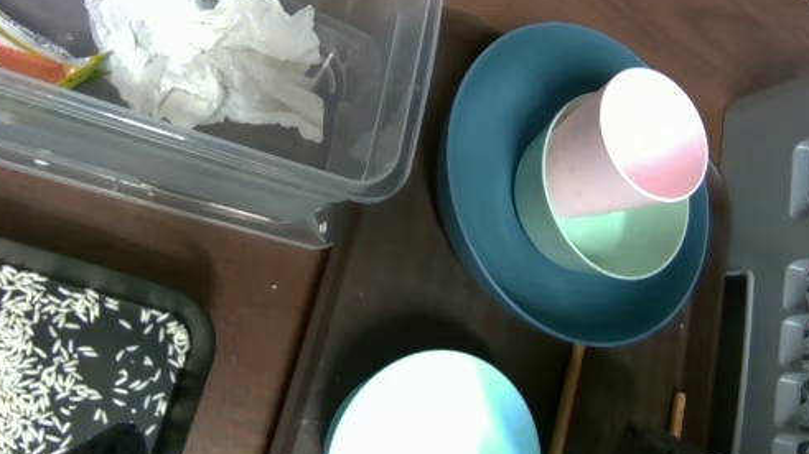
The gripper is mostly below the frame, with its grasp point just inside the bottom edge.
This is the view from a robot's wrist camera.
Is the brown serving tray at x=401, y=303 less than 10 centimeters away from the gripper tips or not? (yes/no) no
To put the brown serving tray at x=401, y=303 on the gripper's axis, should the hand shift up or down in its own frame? down
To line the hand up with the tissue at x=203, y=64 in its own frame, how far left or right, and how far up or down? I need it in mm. left by 85 millimeters / up by 43 millimeters
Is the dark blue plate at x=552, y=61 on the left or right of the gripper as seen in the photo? right
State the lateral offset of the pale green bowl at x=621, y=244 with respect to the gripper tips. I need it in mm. right by 158 millimeters
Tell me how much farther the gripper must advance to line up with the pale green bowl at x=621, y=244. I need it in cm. 24.1 centimeters
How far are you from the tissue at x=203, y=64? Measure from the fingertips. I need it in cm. 23.0 centimeters
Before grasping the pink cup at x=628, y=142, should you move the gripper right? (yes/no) yes
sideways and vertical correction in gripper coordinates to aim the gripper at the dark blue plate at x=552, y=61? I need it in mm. right by 118 millimeters / up by 35 millimeters
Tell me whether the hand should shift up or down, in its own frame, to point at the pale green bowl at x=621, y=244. down
